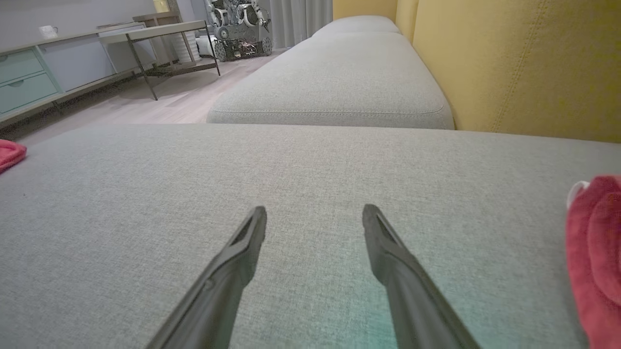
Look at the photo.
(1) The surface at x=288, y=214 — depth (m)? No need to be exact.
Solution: 0.18 m
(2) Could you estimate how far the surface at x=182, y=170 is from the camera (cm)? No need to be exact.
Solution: 25 cm
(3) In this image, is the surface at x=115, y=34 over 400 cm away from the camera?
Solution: no
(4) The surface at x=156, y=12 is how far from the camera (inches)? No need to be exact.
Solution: 95 in
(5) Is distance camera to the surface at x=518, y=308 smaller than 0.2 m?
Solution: yes
